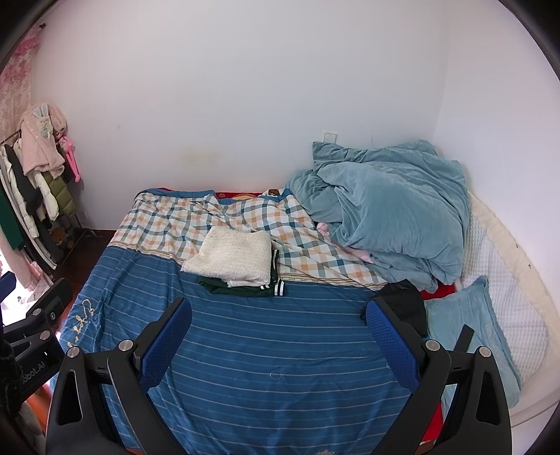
What distance is pixel (257, 289) from the camera at (millimetres)? No need to be exact. Don't use digits.
Nine hundred eight millimetres.
Give me the depth of pixel (386, 251). Use millimetres. No need to be exact. Don't use digits.
Nine hundred one millimetres.
At what distance from the camera does pixel (180, 146) appear (millimetres)? No need to be exact. Don't use digits.
One thousand two hundred seventy-four millimetres.
Let me know the depth of pixel (405, 276). Use millimetres. No need to be exact. Don't use digits.
Nine hundred nine millimetres.
Relative to the camera, is pixel (409, 310) farther off than pixel (391, 92)?
Nope.
how far between pixel (405, 276) and pixel (409, 310)
Use millimetres. No need to be exact. Don't use digits.
One hundred ninety millimetres.
